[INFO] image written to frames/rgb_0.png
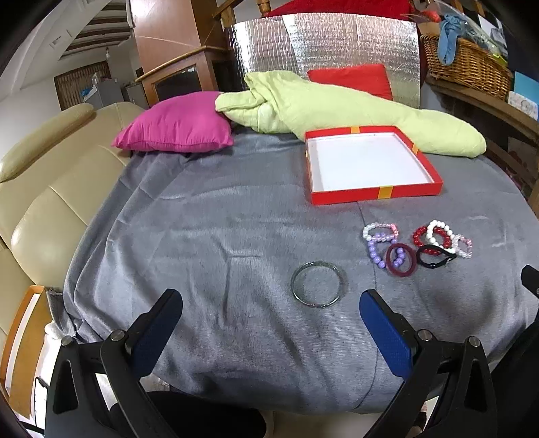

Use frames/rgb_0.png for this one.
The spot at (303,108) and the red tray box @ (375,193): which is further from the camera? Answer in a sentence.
I'd go with the spot at (303,108).
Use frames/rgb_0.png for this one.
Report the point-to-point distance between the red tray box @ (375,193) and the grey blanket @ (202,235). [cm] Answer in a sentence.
My estimate is 30.8 centimetres.
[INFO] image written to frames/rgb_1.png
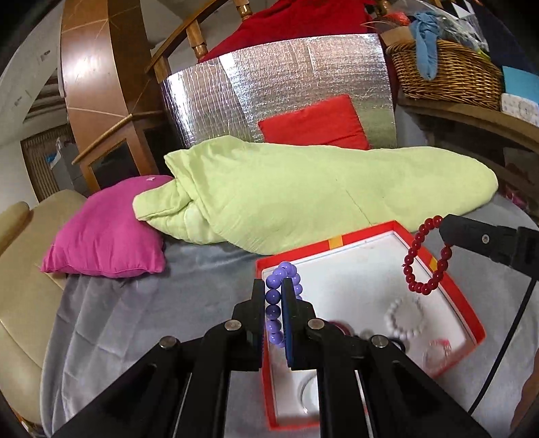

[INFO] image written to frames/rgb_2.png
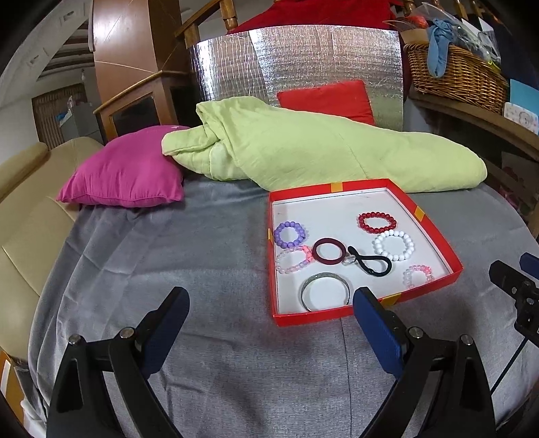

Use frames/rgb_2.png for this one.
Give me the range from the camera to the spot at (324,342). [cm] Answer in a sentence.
Its depth is about 19.1 centimetres.
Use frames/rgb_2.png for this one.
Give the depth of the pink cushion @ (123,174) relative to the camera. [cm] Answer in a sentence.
I'd estimate 42.9 centimetres.
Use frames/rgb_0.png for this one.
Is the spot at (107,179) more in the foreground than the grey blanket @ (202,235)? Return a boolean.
False
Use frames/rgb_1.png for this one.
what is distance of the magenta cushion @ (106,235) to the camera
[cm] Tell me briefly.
Estimated at 38.0 centimetres.
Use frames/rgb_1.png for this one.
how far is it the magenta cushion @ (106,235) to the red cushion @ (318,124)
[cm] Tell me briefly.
Around 80.5 centimetres, point to point.
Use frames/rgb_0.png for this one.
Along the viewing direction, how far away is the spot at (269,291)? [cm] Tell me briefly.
About 24.4 centimetres.
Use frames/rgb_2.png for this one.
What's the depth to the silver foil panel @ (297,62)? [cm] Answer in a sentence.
It's 74.8 centimetres away.
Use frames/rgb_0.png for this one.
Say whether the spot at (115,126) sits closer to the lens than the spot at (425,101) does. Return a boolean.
True
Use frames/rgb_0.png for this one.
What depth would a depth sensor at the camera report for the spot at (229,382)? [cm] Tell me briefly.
Somewhere near 18.7 centimetres.
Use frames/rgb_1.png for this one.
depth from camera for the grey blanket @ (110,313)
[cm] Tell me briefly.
Maybe 35.3 centimetres.
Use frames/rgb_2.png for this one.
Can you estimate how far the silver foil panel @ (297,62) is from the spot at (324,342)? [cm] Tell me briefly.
Close to 101.8 centimetres.
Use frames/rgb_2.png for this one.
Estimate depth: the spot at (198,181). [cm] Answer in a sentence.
I'd estimate 51.4 centimetres.
